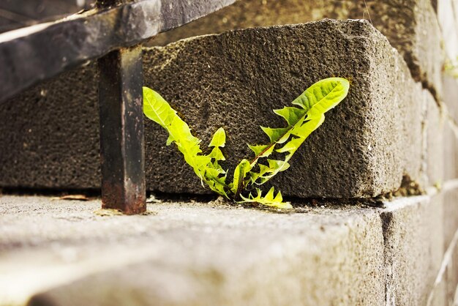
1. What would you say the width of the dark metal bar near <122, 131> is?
approximately 31 millimetres
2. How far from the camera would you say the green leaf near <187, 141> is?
approximately 568 millimetres
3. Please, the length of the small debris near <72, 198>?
approximately 36 millimetres
